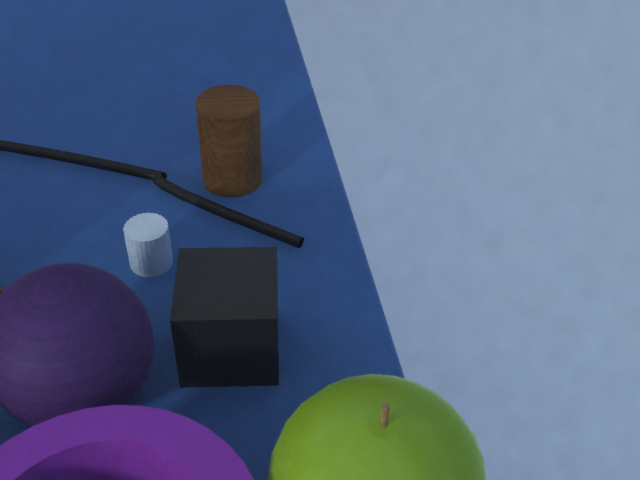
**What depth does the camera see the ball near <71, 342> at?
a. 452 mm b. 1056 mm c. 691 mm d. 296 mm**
d

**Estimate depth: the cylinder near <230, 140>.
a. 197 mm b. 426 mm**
b

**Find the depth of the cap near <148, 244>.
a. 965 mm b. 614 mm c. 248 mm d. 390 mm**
d

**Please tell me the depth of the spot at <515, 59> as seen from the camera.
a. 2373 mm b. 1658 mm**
a

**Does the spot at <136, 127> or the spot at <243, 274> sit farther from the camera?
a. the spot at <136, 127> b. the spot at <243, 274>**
a

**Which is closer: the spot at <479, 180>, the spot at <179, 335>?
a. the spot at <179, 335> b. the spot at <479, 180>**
a

